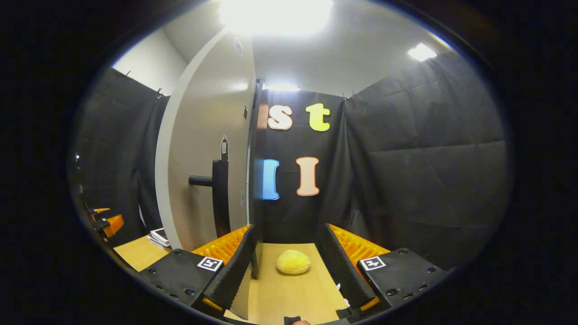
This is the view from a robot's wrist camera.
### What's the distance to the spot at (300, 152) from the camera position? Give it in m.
0.974 m

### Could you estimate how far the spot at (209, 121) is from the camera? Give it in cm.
16.4 cm

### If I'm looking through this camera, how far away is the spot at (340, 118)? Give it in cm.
104.1 cm

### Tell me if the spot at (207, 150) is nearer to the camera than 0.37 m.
yep

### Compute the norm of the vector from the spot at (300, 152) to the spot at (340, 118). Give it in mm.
467 mm

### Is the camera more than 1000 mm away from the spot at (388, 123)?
nope

